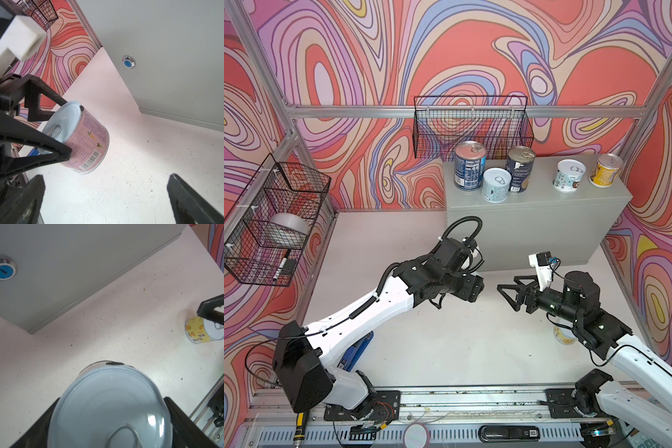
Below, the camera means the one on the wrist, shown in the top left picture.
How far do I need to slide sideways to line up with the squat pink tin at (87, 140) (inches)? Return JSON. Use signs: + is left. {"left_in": 0.8}
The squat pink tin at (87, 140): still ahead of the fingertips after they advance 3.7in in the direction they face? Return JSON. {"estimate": false}
